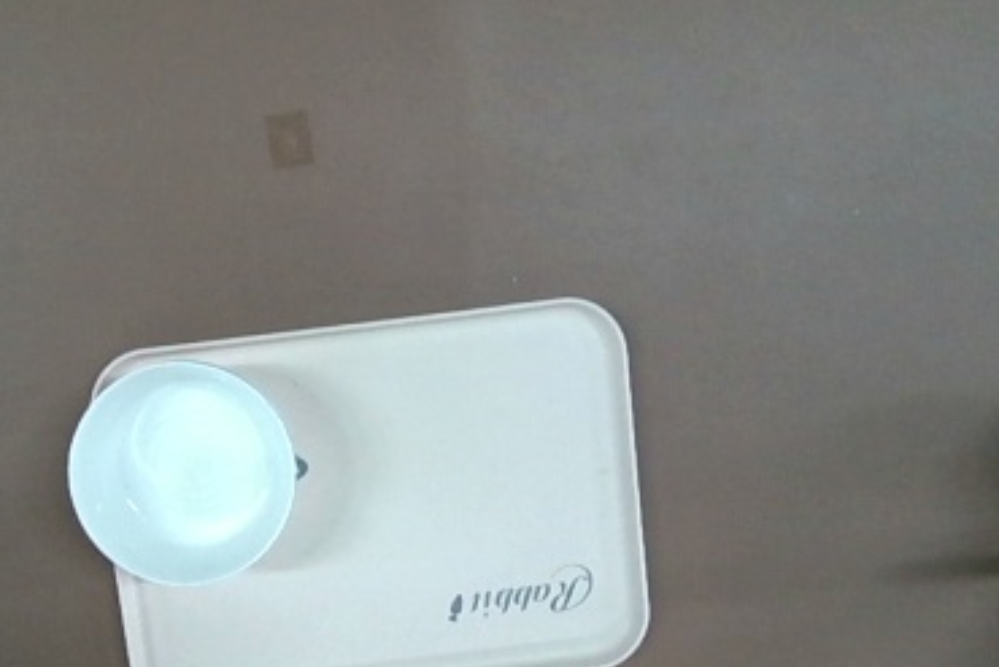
<question>In the real world, how wide is the white bowl at pixel [179, 460]? [cm] Number only.</question>
<answer>11.9</answer>
